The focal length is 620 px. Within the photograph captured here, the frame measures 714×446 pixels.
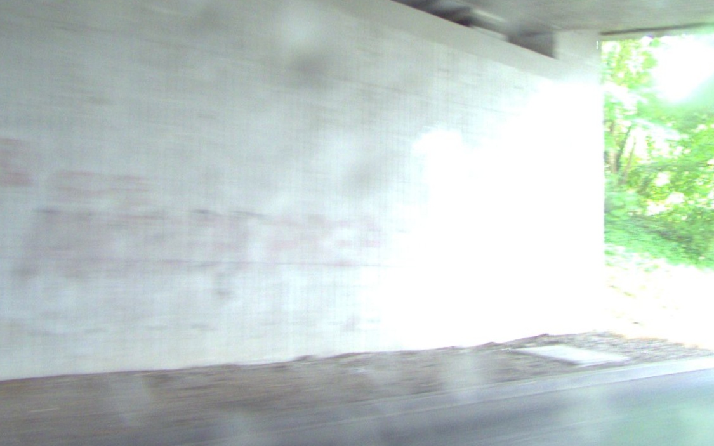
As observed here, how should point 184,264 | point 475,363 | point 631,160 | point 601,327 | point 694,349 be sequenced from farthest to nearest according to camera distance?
point 631,160
point 601,327
point 694,349
point 475,363
point 184,264

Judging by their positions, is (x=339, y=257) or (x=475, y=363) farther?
(x=339, y=257)

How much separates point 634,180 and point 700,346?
13324mm

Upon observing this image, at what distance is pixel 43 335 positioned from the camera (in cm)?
614

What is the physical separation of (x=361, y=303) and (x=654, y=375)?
143 inches

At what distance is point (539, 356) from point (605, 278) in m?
7.11

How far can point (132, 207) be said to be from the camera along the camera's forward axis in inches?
267

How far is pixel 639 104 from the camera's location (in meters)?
15.1

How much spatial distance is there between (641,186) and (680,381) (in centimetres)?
1313

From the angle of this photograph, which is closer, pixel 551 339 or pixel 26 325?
pixel 26 325

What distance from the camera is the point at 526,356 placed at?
8.15 meters

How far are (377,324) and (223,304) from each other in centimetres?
235

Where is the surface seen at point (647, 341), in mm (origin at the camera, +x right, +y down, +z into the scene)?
(4383, 1744, 9914)

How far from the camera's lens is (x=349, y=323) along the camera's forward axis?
27.7 feet

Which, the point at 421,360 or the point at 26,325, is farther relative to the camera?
the point at 421,360

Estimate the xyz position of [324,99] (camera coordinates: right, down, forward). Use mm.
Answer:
(-448, -1555, 8287)

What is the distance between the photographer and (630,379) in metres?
7.48

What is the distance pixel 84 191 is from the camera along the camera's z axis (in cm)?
647

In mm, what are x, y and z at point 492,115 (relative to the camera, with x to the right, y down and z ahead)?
(2130, -1647, 10280)

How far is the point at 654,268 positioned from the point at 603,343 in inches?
275

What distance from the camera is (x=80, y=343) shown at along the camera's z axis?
635 cm

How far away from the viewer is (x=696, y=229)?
18801 mm

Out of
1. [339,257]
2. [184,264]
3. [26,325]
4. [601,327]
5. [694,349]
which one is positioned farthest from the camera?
[601,327]
